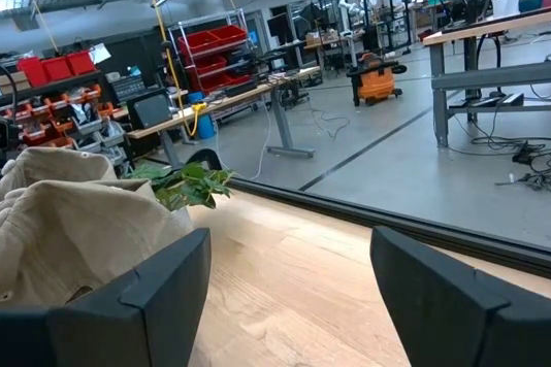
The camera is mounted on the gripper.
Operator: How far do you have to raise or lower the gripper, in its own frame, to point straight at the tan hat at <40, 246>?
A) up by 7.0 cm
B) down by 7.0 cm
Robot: B)
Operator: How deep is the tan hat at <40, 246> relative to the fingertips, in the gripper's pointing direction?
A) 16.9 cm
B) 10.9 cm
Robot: B)
